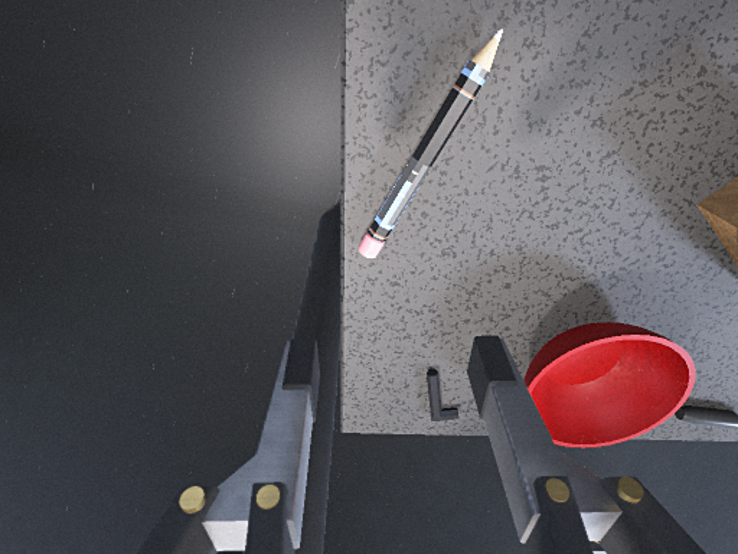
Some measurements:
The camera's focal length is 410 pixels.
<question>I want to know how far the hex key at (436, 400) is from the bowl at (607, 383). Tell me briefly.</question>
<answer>10.9 cm</answer>
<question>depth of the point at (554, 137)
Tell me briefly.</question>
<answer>18.2 cm from the camera.</answer>
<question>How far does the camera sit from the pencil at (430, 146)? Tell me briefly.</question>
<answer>About 17.4 cm from the camera.</answer>
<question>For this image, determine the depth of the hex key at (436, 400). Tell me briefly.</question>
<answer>26.6 cm.</answer>
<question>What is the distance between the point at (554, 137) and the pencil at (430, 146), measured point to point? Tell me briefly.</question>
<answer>Just about 5.8 cm.</answer>
